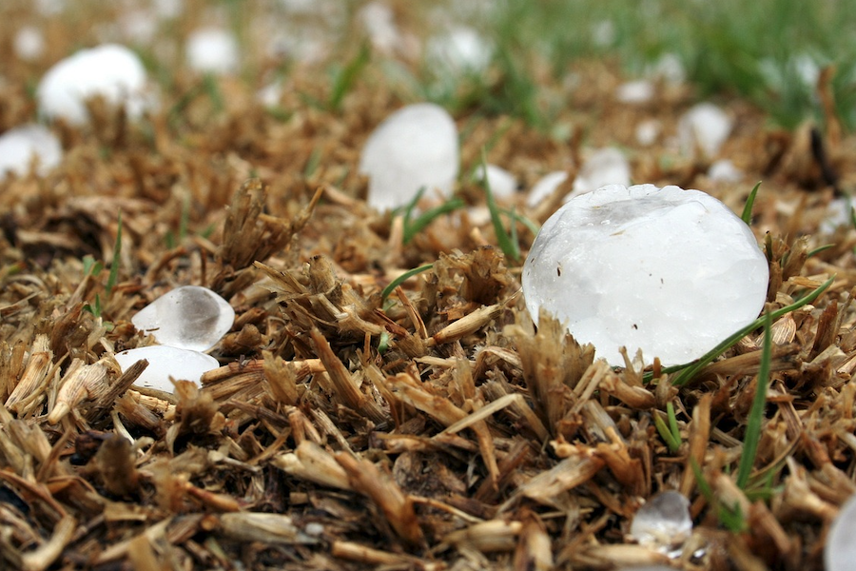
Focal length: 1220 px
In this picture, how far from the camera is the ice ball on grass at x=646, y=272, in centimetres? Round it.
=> About 20 centimetres from the camera.
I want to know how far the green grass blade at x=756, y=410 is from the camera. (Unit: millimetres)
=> Around 183 millimetres.
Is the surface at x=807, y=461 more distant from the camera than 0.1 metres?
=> yes
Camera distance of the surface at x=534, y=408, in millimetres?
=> 204 millimetres from the camera.
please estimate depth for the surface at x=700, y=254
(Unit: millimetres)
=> I'd say 196 millimetres.
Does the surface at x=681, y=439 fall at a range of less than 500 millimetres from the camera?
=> yes
